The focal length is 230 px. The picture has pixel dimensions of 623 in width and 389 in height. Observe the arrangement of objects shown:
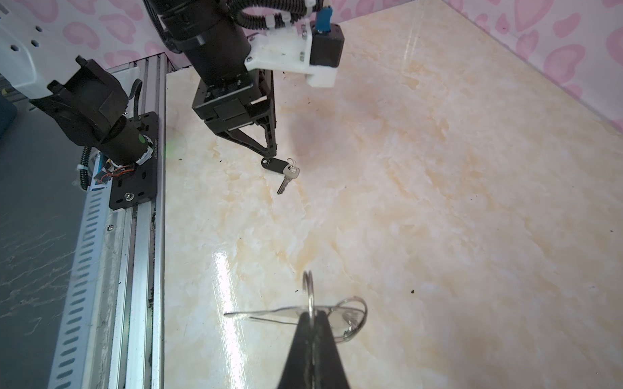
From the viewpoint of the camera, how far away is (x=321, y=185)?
13.87 inches

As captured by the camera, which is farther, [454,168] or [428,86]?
[428,86]

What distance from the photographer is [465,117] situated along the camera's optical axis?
388 millimetres

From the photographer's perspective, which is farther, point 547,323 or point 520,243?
point 520,243

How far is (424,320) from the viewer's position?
0.26 m

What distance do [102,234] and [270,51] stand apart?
36.3 cm

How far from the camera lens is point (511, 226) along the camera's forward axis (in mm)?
296

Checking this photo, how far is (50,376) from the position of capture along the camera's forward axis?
0.26 metres

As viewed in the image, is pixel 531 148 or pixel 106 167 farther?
pixel 106 167

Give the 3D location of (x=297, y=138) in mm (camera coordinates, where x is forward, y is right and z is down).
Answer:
(403, -25, -93)

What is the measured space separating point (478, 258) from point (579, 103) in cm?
34.1

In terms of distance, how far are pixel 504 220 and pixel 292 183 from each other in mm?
298

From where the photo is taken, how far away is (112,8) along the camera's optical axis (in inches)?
19.37

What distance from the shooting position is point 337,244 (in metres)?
0.31

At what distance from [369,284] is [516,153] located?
0.30 meters

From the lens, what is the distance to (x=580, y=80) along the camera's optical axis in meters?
0.40

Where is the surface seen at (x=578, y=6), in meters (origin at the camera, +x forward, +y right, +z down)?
(0.376, 0.442, -0.292)

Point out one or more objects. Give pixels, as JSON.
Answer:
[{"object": "keyring", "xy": [311, 297]}]
